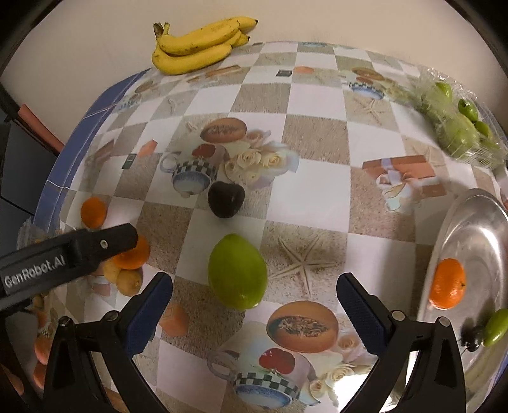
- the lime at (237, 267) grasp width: 3.8 cm
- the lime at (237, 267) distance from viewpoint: 11.3 cm
